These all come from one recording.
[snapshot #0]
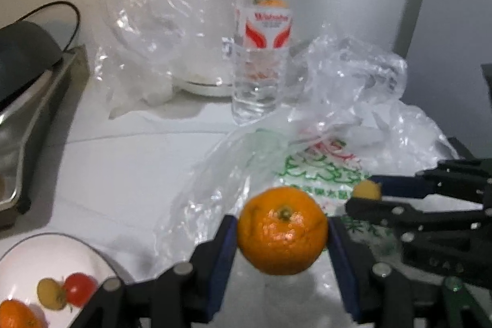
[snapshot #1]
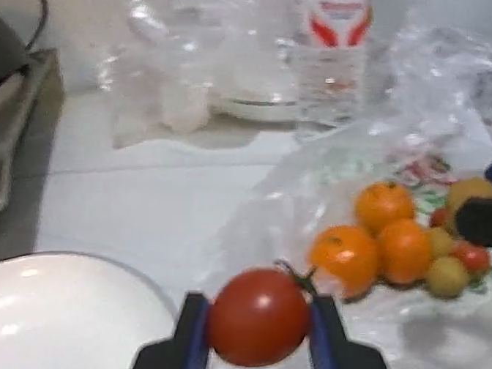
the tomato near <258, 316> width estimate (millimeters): 26
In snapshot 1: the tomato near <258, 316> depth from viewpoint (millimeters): 107
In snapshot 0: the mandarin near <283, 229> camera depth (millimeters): 102
